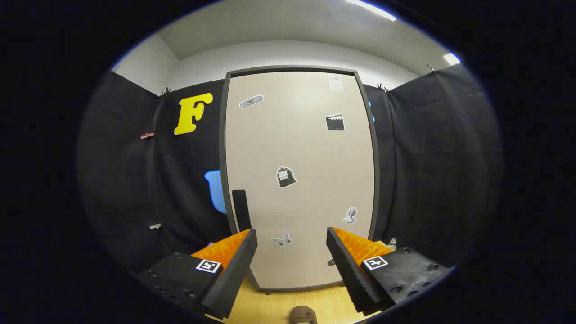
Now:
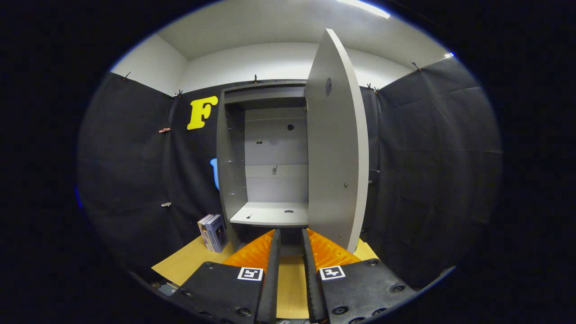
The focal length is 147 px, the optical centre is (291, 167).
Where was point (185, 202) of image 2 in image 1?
[177, 222]
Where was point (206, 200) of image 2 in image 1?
[200, 220]
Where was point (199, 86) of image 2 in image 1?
[189, 83]
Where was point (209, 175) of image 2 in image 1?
[204, 191]
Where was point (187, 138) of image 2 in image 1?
[174, 145]
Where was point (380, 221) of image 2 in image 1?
[395, 227]
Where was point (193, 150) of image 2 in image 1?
[182, 160]
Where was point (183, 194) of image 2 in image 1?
[174, 213]
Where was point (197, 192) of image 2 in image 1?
[191, 211]
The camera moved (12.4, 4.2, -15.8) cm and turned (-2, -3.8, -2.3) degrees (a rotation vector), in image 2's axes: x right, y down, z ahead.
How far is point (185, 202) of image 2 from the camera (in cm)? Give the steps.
In image 1: (177, 222)
Lens distortion: too large to triangulate
Depth ≈ 86.7 cm
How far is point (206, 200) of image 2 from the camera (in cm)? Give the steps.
In image 1: (200, 220)
Lens distortion: too large to triangulate
Depth ≈ 88.3 cm
